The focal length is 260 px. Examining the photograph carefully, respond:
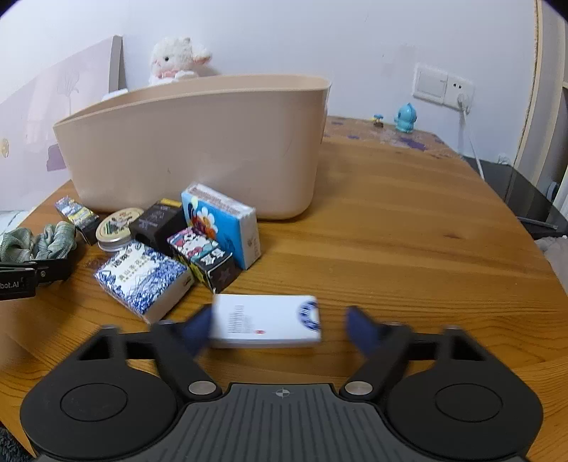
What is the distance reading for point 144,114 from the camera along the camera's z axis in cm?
16.4

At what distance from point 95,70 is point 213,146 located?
707 millimetres

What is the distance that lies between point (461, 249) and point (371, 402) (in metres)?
0.227

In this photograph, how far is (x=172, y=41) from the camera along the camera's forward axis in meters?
0.417

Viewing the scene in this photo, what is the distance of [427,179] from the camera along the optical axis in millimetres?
335

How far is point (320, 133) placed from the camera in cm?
19.8

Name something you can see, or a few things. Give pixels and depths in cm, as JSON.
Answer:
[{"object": "blue-and-white box", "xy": [146, 279], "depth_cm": 15.6}, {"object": "small blue figurine", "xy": [405, 117], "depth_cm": 50.4}, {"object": "white box", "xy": [266, 320], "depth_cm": 14.6}, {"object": "blue tissue pack", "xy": [222, 224], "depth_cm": 17.4}, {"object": "wall socket", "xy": [444, 87], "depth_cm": 47.7}]

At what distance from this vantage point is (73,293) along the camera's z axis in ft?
0.554

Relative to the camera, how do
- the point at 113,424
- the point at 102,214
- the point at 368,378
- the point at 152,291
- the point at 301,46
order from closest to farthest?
the point at 113,424 < the point at 368,378 < the point at 152,291 < the point at 102,214 < the point at 301,46

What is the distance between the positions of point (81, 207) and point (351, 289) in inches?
11.20

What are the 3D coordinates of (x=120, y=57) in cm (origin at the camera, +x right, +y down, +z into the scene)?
(-47.2, -55.8, 49.6)

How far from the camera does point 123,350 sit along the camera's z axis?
69mm

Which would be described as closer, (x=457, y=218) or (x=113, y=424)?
(x=113, y=424)

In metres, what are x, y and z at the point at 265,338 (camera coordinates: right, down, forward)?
(-0.010, 0.047, 0.137)

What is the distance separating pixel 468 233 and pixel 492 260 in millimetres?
43

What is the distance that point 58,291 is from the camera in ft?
0.551

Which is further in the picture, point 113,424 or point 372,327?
point 372,327

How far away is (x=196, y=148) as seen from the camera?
0.184m
